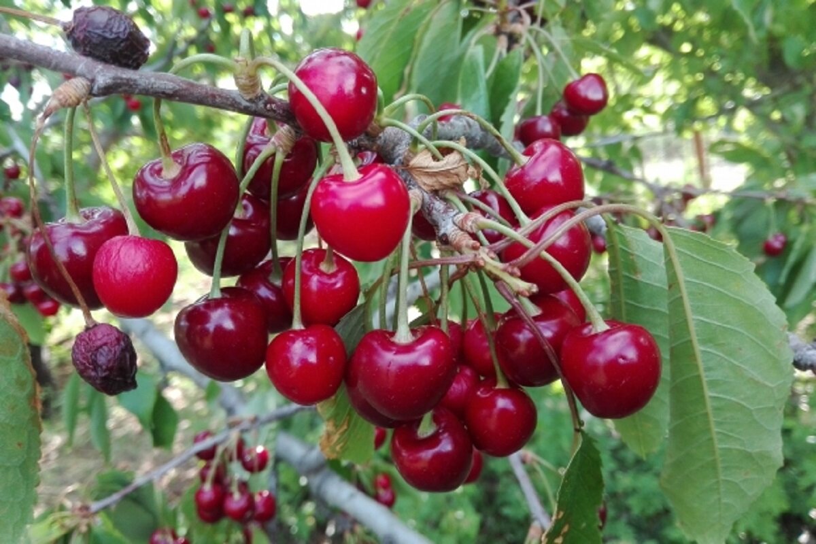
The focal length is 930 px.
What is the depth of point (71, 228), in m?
0.197
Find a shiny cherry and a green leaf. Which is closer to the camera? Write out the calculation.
Shiny cherry: at (188, 192), depth: about 19.2 cm
Green leaf: at (645, 313), depth: about 23.0 cm
Comparison: 19.2 < 23.0
Closer to the camera: shiny cherry
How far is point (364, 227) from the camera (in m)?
0.175
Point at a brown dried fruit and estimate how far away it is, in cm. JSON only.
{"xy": [107, 37], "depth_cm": 17.9}
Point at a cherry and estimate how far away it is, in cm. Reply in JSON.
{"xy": [402, 371], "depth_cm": 18.8}
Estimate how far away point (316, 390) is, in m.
0.202
